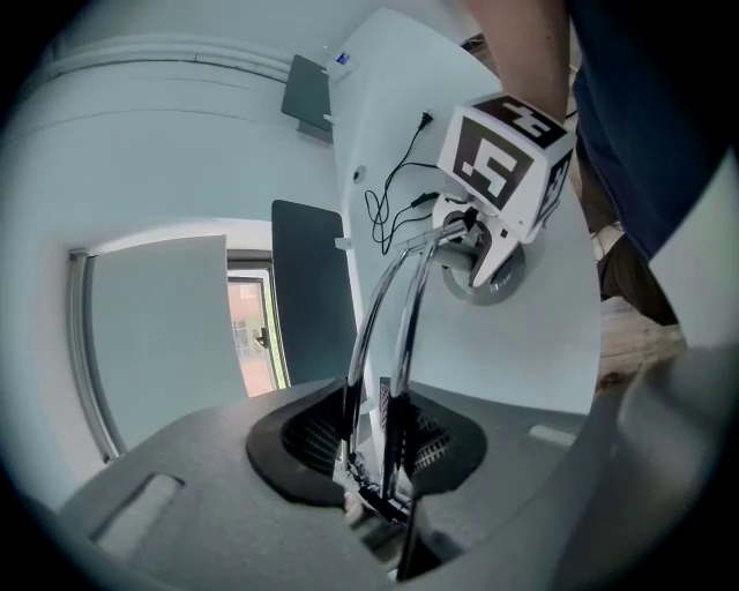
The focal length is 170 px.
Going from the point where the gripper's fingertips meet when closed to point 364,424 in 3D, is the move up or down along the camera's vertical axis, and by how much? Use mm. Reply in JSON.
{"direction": "down", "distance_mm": 399}

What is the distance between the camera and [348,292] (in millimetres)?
555

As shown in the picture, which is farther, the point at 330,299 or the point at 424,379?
the point at 330,299

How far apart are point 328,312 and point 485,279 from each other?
41.0 cm

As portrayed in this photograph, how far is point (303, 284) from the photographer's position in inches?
18.06

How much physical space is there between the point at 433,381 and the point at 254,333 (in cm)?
94.6

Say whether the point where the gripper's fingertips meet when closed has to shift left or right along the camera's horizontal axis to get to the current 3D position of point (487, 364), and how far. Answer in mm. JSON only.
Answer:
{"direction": "right", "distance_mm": 230}

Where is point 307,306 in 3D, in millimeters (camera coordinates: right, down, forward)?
(-164, 34, 460)

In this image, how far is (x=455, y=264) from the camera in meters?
0.189

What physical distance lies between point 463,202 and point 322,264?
1.420 feet

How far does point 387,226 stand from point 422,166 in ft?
0.595

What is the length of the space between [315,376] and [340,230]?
46.5cm

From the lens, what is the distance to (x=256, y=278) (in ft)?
2.959

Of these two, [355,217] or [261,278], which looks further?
[261,278]

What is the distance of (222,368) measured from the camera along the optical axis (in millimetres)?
460

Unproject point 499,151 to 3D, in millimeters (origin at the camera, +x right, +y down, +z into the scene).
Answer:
(84, -91, 76)

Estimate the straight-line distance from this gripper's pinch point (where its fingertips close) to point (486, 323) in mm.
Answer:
285

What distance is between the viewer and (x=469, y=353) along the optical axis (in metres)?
0.320

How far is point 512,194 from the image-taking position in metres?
0.090

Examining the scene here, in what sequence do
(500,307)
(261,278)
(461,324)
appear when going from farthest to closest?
1. (261,278)
2. (461,324)
3. (500,307)

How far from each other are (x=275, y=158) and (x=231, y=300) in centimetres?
74.4

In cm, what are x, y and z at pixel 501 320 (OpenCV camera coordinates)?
(24.4, 4.8, 27.2)

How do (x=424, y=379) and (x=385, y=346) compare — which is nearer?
(x=424, y=379)

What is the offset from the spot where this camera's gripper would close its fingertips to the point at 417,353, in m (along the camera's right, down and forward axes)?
(0.116, 0.096, 0.305)

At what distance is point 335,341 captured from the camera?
50.1 cm

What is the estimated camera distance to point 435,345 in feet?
1.234

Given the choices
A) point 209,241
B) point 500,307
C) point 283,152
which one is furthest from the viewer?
point 283,152
